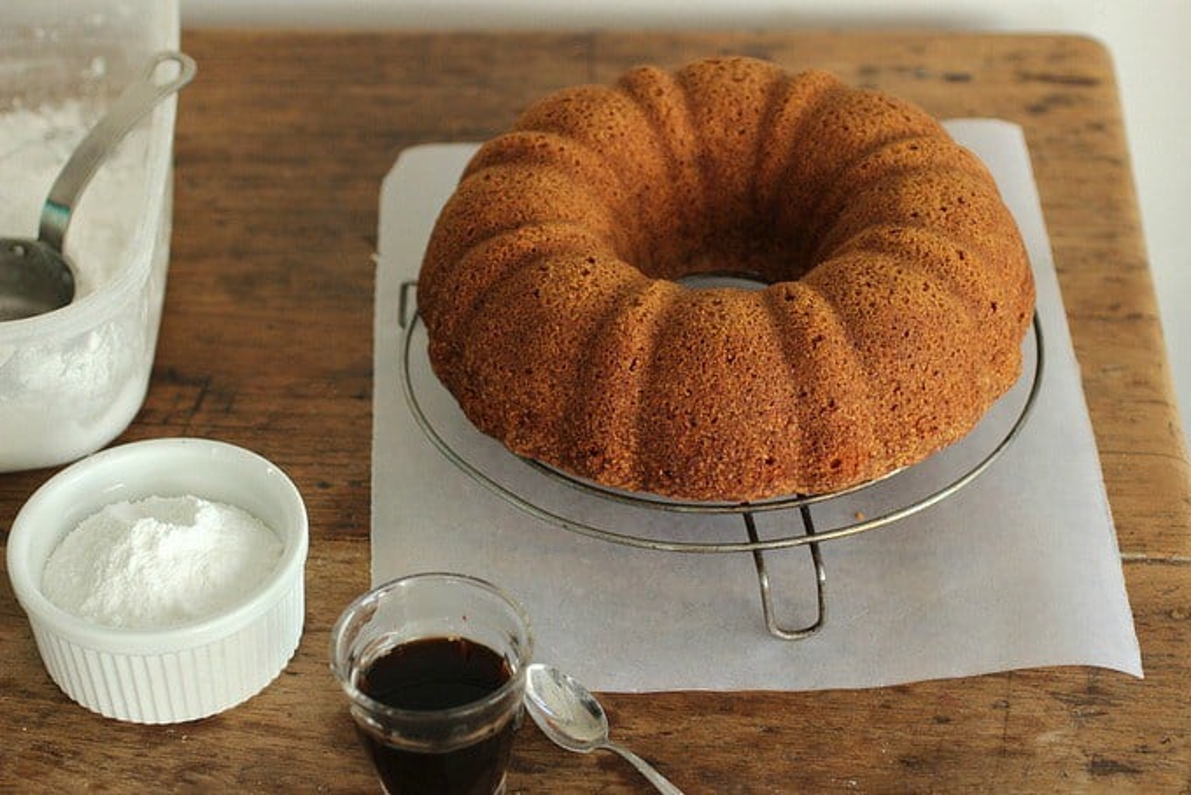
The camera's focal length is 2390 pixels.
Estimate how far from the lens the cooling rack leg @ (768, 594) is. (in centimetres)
87.2 centimetres
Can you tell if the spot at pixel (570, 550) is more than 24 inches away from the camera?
Yes
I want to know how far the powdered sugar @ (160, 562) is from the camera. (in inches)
32.3 inches
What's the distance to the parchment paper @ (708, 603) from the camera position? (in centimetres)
89.0 centimetres
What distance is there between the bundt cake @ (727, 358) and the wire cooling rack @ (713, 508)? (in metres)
0.058 metres
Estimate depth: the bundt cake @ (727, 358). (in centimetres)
84.5 centimetres
